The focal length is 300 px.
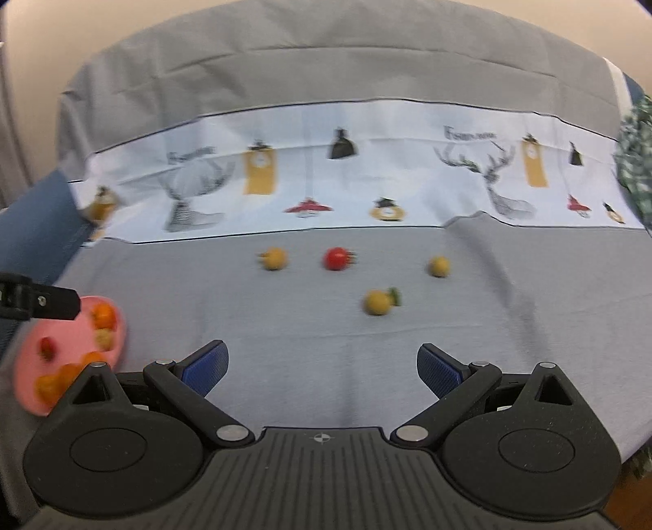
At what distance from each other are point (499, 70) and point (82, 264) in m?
0.982

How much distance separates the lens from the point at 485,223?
43.6 cm

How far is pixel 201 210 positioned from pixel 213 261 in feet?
0.544

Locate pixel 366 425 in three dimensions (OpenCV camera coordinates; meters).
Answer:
(0.037, 0.132, 0.241)

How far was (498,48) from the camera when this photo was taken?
488 mm

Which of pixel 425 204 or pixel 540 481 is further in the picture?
pixel 425 204

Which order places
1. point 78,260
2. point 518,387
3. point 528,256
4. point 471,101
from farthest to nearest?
point 471,101 → point 78,260 → point 528,256 → point 518,387

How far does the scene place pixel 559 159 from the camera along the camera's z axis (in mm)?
535

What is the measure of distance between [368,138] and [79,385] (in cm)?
61.5

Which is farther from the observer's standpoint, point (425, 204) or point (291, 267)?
point (425, 204)

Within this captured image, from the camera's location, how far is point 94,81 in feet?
1.471

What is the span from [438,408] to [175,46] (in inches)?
28.81

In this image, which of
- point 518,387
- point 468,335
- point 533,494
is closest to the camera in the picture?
point 533,494

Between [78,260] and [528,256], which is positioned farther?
[78,260]

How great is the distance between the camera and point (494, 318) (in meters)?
0.317

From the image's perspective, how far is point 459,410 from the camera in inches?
2.52

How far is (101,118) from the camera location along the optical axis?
19.15 inches

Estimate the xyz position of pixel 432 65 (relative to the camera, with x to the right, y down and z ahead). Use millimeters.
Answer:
(236, -454, 521)

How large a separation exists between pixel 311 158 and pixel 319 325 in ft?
1.257

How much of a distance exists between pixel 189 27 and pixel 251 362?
0.668m

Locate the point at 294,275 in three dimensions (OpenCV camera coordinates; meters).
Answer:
(-0.039, 0.002, 0.405)

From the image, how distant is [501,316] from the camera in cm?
31.6

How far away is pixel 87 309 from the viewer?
1.130ft
